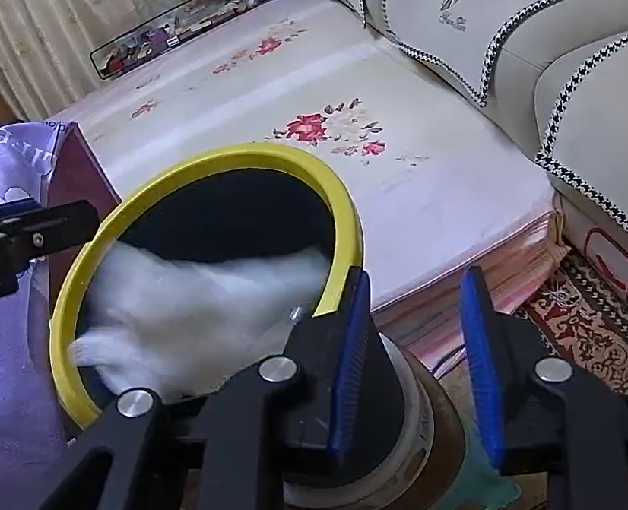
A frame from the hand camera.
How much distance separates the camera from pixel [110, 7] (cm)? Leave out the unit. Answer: 238.2
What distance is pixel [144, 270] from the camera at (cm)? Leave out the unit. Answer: 32.7
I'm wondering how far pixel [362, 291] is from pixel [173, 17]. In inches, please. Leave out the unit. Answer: 102.3
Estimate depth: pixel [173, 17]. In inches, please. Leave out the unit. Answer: 88.1
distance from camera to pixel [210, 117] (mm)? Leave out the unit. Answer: 1488
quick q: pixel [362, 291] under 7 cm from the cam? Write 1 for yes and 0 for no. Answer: 0
